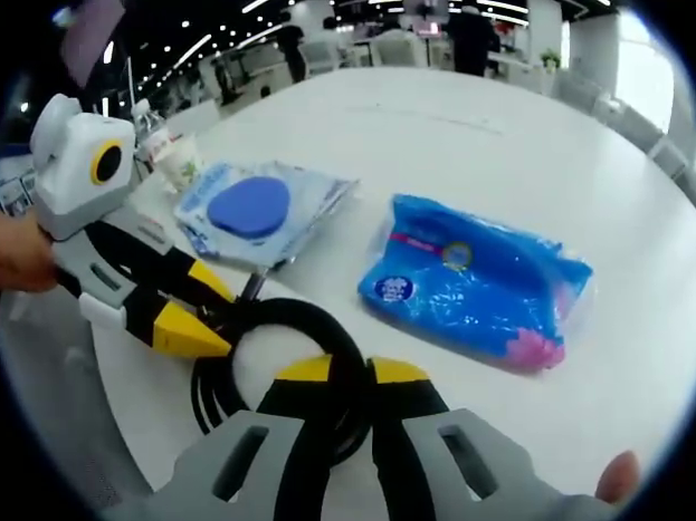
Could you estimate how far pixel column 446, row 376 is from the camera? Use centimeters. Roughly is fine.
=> about 11 centimeters
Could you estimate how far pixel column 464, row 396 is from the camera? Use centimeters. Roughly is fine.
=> about 10 centimeters
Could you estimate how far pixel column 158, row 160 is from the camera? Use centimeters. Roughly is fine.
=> about 22 centimeters
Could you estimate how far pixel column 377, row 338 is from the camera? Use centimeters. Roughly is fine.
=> about 13 centimeters
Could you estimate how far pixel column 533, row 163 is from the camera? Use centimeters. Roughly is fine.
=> about 21 centimeters
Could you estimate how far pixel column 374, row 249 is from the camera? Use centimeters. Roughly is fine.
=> about 17 centimeters
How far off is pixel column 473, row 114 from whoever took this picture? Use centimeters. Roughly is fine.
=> about 32 centimeters
